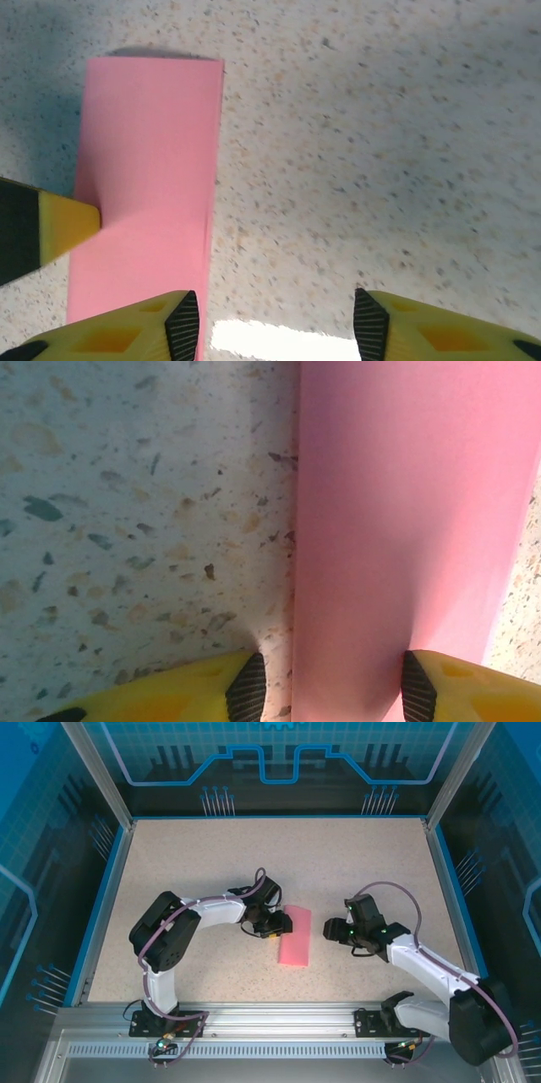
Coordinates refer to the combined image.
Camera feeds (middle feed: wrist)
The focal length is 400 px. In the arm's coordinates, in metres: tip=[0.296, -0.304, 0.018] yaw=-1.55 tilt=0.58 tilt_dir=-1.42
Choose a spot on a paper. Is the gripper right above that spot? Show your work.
Paper: at (428, 480)
Spot straight below the gripper: (317, 654)
Gap right in the picture ≈ 0.030 m
Gap up in the picture ≈ 0.039 m
Picture right, in the arm's axes = (cos(yaw), sin(yaw)) = (cos(-1.55), sin(-1.55)) = (0.021, -1.000)
Picture up, in the arm's axes = (-sin(yaw), cos(yaw)) = (1.000, 0.021)
Move = gap right × picture right + gap up × picture up = 0.030 × (0.021, -1.000) + 0.039 × (1.000, 0.021) = (0.040, -0.029) m
Target = tip + move = (0.296, -0.304) + (0.040, -0.029) = (0.336, -0.333) m
Distance to move = √(0.040² + (-0.029)²) = 0.049 m
Lined up (within 0.02 m)? 0.049 ≥ 0.02, so no
